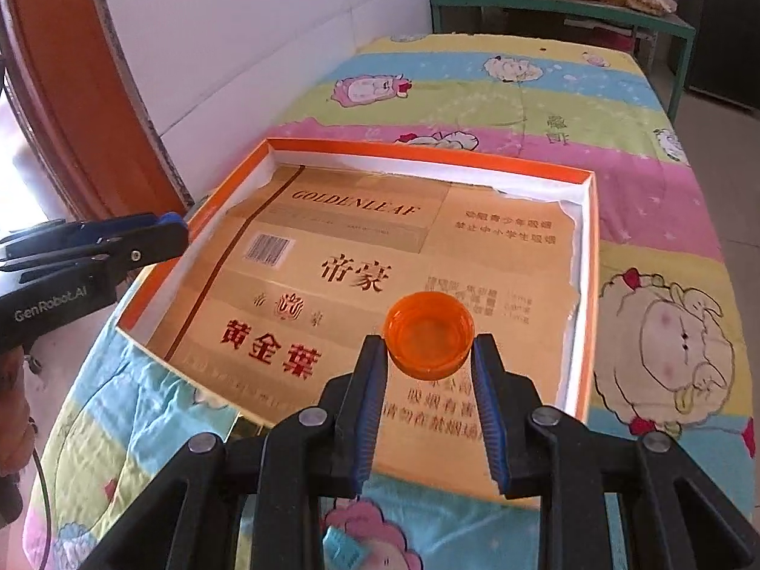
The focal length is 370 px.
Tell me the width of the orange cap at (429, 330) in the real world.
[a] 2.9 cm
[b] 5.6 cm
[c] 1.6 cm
[a]
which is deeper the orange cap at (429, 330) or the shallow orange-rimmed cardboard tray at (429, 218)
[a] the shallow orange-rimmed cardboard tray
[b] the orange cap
[a]
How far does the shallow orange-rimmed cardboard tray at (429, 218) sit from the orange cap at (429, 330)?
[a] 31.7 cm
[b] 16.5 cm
[b]
